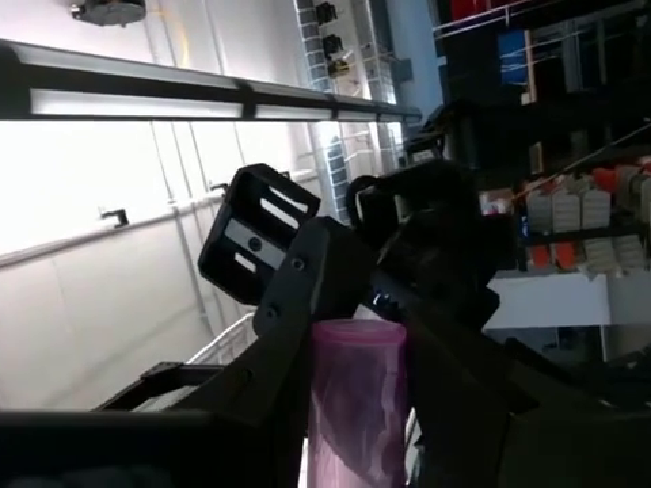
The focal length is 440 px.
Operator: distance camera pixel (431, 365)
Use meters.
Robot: 0.083 meters
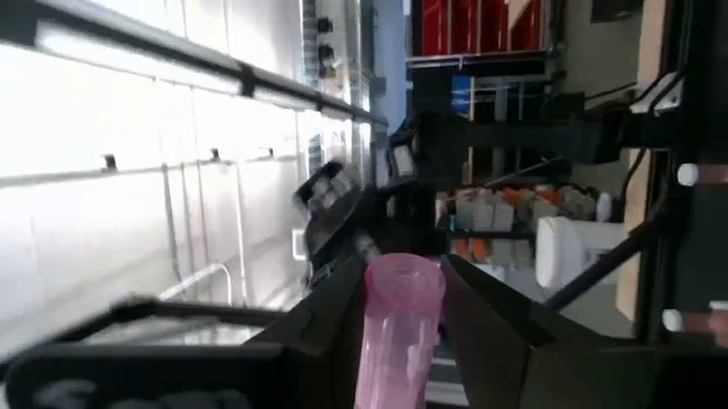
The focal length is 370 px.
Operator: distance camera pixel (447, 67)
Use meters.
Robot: 4.406 meters
